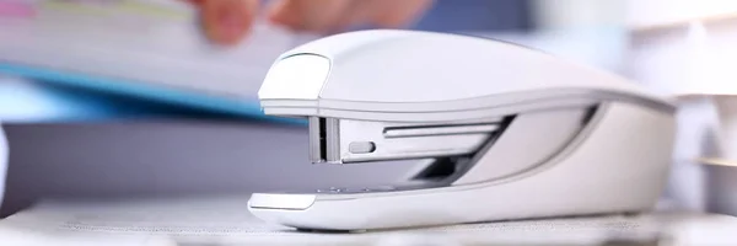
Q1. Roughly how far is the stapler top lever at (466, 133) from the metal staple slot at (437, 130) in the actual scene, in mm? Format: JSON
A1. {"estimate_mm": 10}

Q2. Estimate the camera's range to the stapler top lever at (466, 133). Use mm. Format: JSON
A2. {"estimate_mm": 465}

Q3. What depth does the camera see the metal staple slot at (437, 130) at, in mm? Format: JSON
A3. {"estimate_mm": 460}

